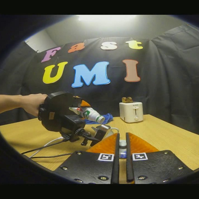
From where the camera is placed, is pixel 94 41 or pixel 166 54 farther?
pixel 94 41

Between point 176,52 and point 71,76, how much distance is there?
1.068m

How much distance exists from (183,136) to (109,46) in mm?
1150

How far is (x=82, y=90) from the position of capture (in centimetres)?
83.3

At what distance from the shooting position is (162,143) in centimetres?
19.9

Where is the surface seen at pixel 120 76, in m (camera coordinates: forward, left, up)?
(0.774, -0.187, 0.245)

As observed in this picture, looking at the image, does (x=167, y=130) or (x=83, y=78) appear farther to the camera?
(x=83, y=78)

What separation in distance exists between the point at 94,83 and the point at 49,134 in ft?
2.011

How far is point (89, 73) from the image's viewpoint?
833mm

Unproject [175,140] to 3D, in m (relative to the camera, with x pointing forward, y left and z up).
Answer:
(0.188, -0.254, -0.165)

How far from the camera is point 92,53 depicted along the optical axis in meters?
0.885

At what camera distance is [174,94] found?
1.692 feet

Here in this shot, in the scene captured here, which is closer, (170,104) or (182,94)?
(182,94)

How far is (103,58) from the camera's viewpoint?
0.839m

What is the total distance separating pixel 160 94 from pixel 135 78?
283 mm

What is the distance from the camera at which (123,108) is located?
57.8cm

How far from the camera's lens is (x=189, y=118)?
35.4 centimetres
